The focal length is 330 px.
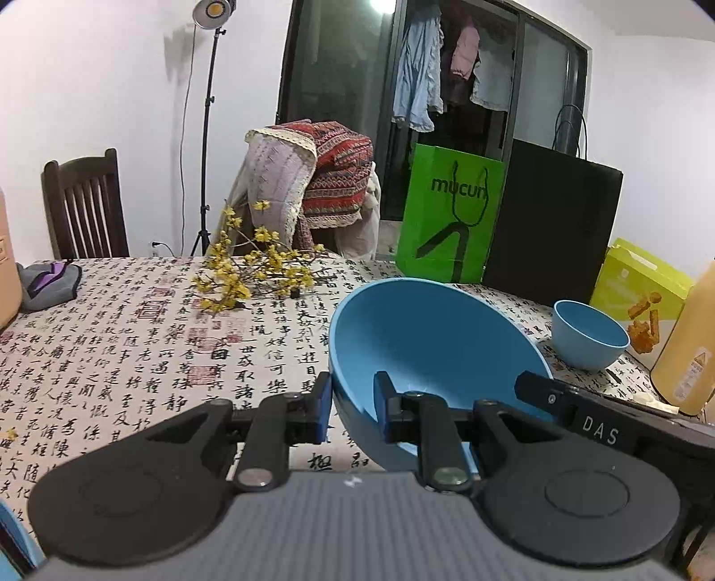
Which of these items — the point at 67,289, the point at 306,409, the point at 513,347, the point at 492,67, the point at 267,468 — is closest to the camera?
the point at 267,468

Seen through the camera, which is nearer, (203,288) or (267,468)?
(267,468)

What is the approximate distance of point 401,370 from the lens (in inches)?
10.03

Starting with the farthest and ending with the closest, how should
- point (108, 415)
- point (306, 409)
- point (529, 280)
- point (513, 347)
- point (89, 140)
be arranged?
point (89, 140) > point (529, 280) > point (108, 415) > point (513, 347) > point (306, 409)

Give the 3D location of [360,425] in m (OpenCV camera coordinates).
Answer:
(0.003, 0.058, 0.145)

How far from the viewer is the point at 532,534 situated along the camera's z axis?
3.9cm

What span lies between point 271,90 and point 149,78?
735 mm

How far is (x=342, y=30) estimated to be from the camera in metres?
1.605

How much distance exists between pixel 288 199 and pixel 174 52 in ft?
4.173

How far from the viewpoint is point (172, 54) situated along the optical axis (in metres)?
1.211

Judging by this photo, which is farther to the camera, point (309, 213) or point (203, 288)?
point (309, 213)

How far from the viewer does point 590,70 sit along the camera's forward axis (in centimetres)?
184.8

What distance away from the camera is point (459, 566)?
0.036 m

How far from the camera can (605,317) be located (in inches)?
19.08

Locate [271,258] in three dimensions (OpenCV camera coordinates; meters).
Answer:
(-0.137, -0.063, 0.536)

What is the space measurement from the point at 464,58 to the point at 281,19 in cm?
157.2

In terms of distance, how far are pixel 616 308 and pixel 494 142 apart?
11.782ft

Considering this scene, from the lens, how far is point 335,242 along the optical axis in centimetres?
134.4

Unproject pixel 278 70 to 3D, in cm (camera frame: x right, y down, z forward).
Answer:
(-44.0, -130.7, 156.7)

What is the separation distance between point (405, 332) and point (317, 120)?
198.2 centimetres

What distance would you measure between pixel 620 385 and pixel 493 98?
308.3cm

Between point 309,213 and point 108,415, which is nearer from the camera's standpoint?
point 108,415

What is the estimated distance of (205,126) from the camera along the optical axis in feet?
4.707
